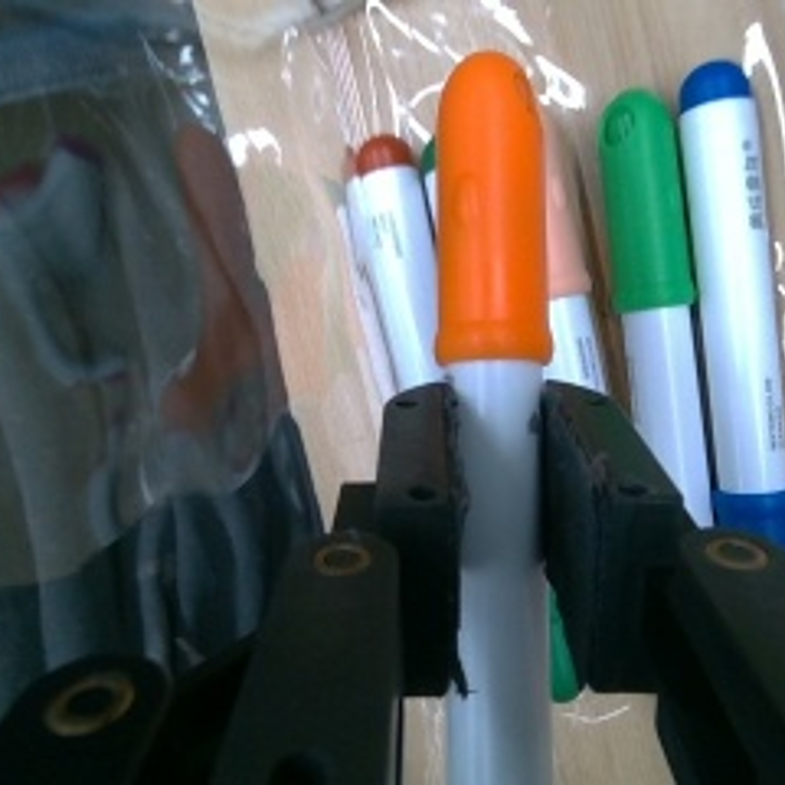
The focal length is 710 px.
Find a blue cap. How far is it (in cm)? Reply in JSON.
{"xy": [717, 83], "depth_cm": 14.3}
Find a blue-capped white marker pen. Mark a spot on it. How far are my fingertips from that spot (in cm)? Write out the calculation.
Where the fingertips would meet: at (490, 433), depth ~ 11.2 cm
Blue-capped white marker pen: at (721, 139), depth ~ 14.2 cm
Ahead = object depth - fingertip depth = 14.2 - 11.2 = 3.0 cm
Right of the fingertips ~ 4.9 cm
Down from the fingertips ~ -5.7 cm
Straight-line distance = sqrt(ahead**2 + right**2 + down**2) = sqrt(3.0**2 + 4.9**2 + (-5.7)**2) = 8.1 cm
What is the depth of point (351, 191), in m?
0.17
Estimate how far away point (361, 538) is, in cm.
7.4
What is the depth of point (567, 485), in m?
0.09
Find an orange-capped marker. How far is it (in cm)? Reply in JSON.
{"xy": [488, 237], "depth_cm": 10.5}
